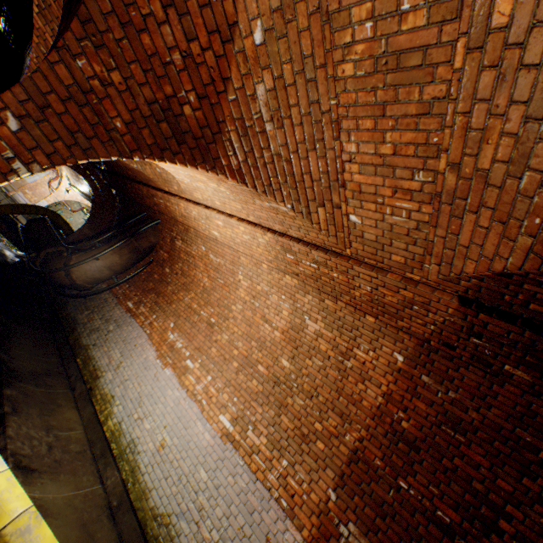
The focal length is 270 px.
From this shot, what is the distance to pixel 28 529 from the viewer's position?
264 cm

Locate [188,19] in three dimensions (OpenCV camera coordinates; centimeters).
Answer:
(-65, -198, 213)

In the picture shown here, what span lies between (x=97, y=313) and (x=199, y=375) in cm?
466

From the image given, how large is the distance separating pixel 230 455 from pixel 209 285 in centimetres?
363

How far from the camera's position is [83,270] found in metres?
8.06

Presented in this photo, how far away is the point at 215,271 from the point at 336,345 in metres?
3.50

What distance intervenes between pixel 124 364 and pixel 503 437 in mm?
7059

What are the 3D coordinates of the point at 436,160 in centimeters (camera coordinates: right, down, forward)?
(118, -79, 194)

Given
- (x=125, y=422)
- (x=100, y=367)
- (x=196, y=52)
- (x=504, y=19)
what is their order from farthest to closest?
1. (x=100, y=367)
2. (x=125, y=422)
3. (x=196, y=52)
4. (x=504, y=19)

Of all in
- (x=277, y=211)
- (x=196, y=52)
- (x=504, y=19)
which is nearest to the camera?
(x=504, y=19)

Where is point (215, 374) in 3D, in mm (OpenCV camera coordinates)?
(-1166, 2130, 5609)

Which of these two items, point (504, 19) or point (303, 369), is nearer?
point (504, 19)

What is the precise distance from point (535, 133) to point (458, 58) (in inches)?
23.1

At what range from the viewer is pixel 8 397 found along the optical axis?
485 cm

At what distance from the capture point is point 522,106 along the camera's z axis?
1.39 m

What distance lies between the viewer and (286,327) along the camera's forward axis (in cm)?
506

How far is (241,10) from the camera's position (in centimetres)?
204

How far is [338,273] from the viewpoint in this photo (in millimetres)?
3471

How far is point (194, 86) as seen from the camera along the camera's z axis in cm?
245

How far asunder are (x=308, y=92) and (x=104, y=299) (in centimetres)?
889

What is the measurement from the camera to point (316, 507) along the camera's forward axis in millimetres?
3723

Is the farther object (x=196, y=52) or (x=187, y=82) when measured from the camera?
(x=187, y=82)

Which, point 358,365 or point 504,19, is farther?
point 358,365
